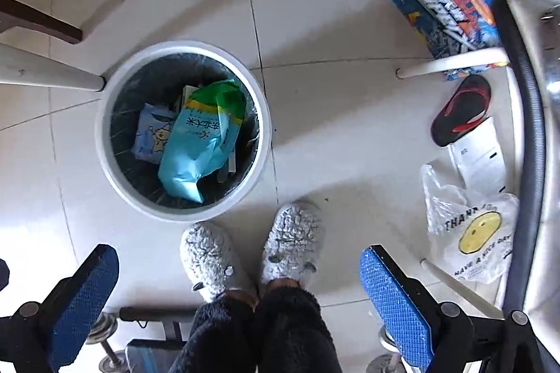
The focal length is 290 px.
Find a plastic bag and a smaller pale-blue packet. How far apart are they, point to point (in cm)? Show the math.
Plastic bag: at (471, 226), depth ≈ 48.7 cm
Smaller pale-blue packet: at (150, 135), depth ≈ 44.2 cm
Offset in the image plane ≈ 69.1 cm
Depth offset = 48.7 − 44.2 = 4.5 cm
Total distance = √(offset in the image plane² + depth offset²) = √(69.1² + 4.5²) = 69.2 cm
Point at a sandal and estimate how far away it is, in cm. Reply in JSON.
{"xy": [461, 111], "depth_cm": 54.4}
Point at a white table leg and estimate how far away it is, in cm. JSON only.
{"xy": [6, 67], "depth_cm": 33.4}
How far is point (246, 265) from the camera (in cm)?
66.0
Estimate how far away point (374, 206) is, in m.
0.614
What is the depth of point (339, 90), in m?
0.597
